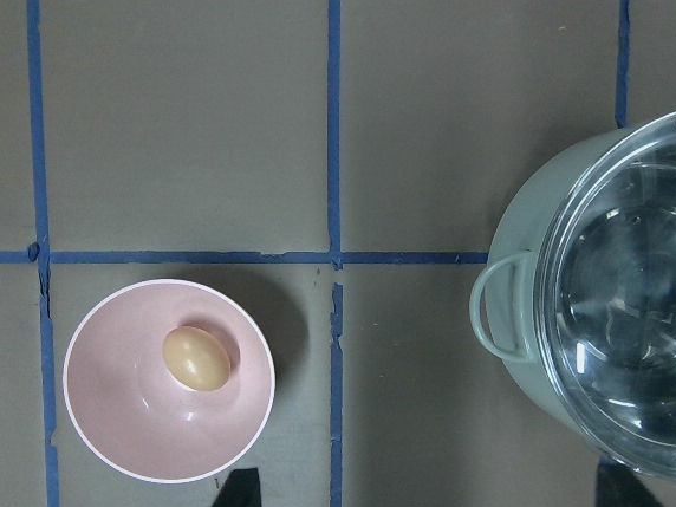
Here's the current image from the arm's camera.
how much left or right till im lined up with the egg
158 mm left
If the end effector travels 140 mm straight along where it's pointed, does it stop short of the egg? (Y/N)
Y
